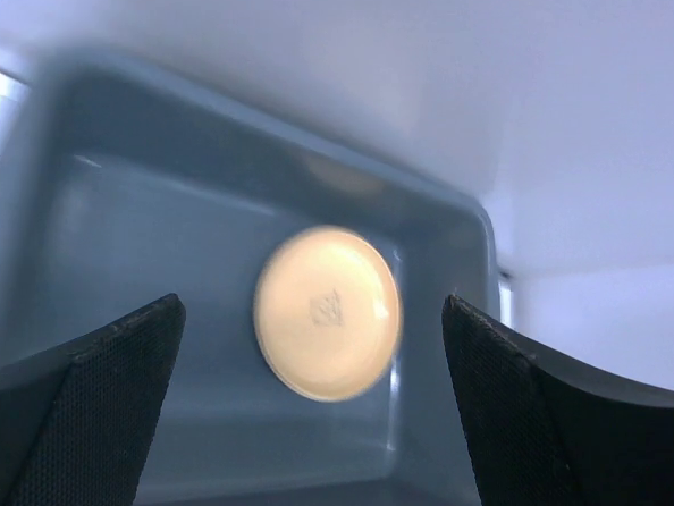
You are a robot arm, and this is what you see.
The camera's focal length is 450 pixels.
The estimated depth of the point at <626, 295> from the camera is 70.4 centimeters.
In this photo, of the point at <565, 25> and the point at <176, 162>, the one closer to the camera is the point at <565, 25>.
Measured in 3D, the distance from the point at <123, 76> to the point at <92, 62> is 2.2 centimeters.
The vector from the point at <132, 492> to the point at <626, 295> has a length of 78.1 centimeters.
